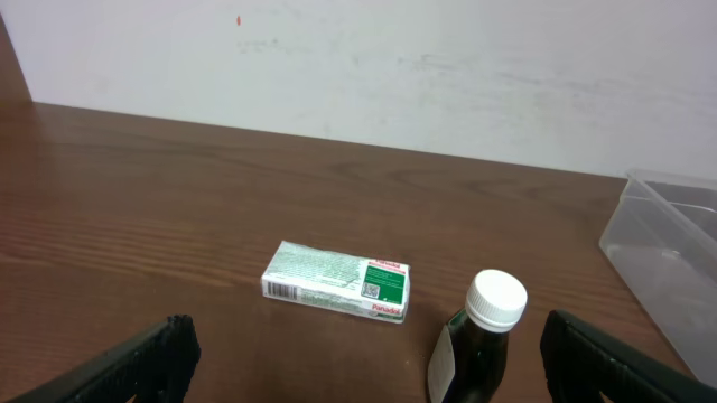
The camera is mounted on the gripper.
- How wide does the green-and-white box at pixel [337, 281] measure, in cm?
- About 4.9 cm across.
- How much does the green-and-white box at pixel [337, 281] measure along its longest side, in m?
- 0.123 m end to end.
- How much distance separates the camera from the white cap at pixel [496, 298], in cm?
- Roughly 19.5 cm from the viewpoint.
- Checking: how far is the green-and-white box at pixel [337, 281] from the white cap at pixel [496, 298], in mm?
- ~145 mm
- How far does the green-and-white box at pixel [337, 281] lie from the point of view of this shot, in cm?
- Its depth is about 30.5 cm.
